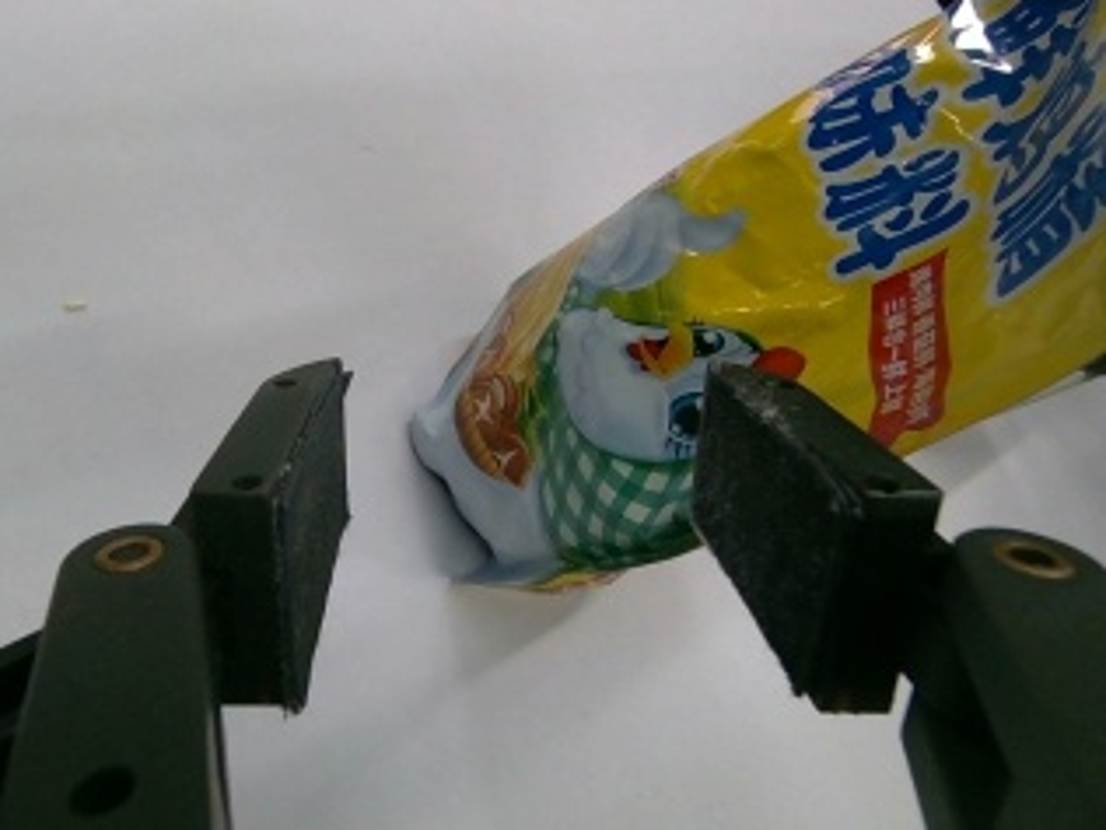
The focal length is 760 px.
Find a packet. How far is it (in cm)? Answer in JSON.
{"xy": [915, 246], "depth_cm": 12.6}
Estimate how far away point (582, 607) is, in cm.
21.0
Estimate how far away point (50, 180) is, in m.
0.191
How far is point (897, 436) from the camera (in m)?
0.129
